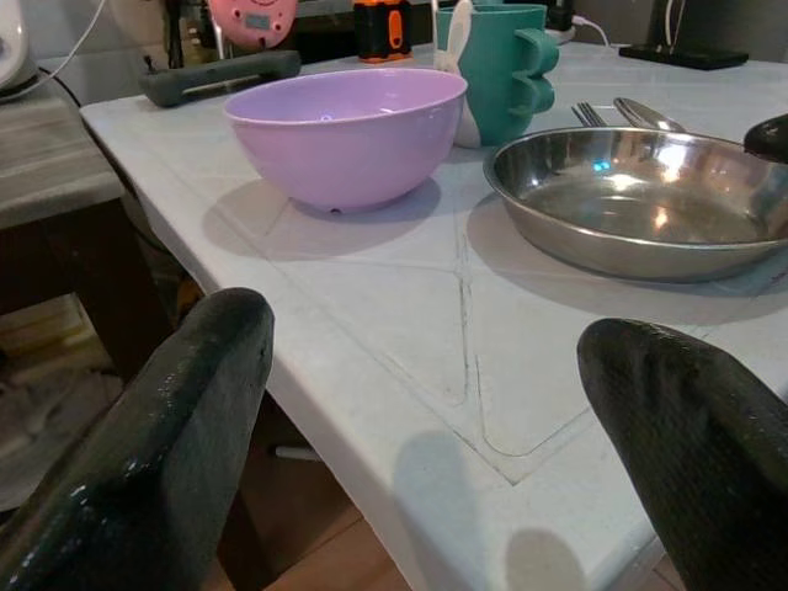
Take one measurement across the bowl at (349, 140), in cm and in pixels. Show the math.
Physical span ≈ 11.8 cm
Opposite edges: (245, 152), (455, 129)
Apparent span = √((455 - 245)² + (152 - 129)²) = 211 px
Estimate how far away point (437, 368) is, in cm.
18.7
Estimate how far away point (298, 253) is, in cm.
27.2
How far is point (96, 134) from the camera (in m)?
0.54
